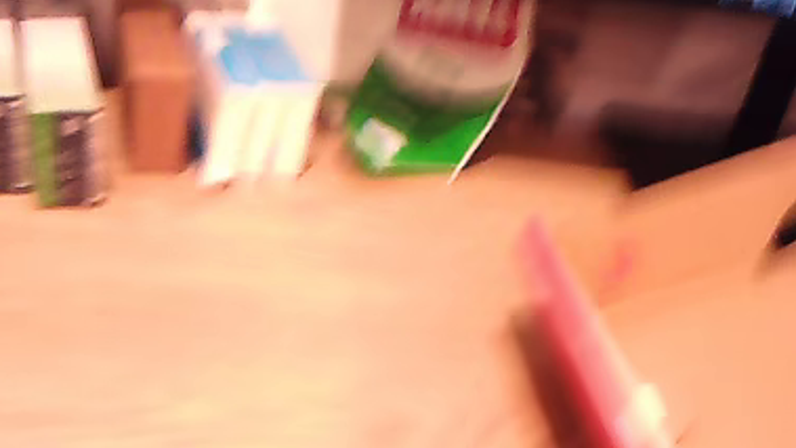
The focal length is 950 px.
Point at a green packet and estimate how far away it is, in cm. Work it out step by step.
Pixel: (435, 91)
Edge pixels: (382, 48), (502, 108)
Apparent size = √((502 − 382)² + (108 − 48)²) = 134 px
Physical size ≈ 7.8 cm
Depth = focal length × physical size ÷ apparent size = 950 × 7.8 ÷ 134 = 55.3 cm
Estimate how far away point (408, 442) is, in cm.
38.2
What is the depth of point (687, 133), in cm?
62.4
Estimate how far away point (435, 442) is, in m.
0.385
